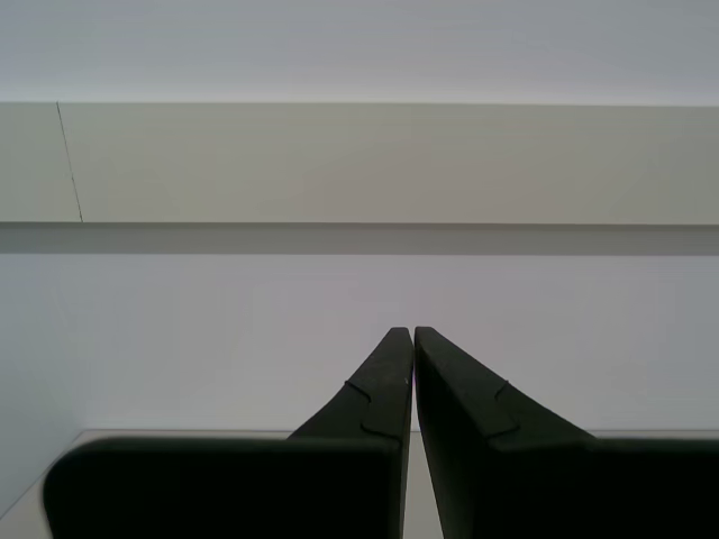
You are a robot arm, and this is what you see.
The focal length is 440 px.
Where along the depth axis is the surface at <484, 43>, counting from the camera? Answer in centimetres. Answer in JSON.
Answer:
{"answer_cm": 38.2}
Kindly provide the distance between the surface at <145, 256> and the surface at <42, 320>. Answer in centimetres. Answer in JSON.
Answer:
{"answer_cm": 15.0}
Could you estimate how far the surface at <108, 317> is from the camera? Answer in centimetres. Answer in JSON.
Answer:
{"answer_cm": 48.8}
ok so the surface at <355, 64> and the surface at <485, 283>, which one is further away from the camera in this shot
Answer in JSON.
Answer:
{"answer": "surface at <485, 283>"}
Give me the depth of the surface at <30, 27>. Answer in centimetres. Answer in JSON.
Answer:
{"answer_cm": 37.6}
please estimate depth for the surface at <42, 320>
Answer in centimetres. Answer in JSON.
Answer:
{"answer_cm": 48.8}
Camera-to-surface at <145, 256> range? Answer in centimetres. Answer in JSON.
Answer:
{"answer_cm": 46.4}
